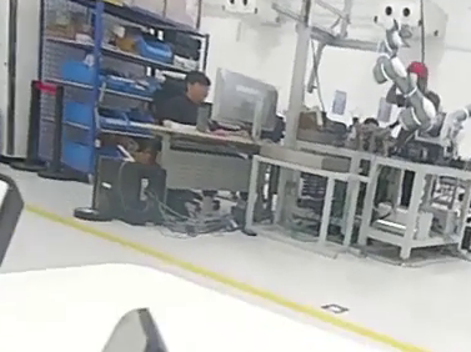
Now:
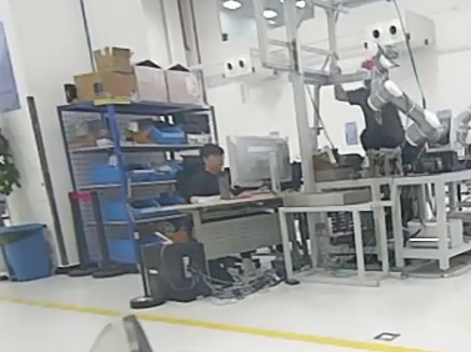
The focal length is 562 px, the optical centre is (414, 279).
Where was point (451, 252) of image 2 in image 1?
[414, 243]
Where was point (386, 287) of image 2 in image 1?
[343, 261]
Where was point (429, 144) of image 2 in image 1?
[419, 132]
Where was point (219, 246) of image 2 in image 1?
[182, 177]
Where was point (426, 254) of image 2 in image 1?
[390, 238]
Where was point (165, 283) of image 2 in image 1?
[116, 201]
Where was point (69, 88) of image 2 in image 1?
out of view
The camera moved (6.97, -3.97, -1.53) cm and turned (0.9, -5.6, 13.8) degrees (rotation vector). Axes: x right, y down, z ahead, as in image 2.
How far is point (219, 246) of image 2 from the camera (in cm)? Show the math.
Match in image 1: (182, 177)
Lens distortion: small
Without the rotation = (182, 177) rotated by (-0.9, 5.6, -13.8) degrees = (228, 239)
Shift in x = 228 − 219 = 9 px, too small to triangulate
Depth by eye ≈ 434.2 cm
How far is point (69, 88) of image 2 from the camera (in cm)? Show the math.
Match in image 1: out of view, so can't triangulate
Depth by eye ≈ 448.1 cm
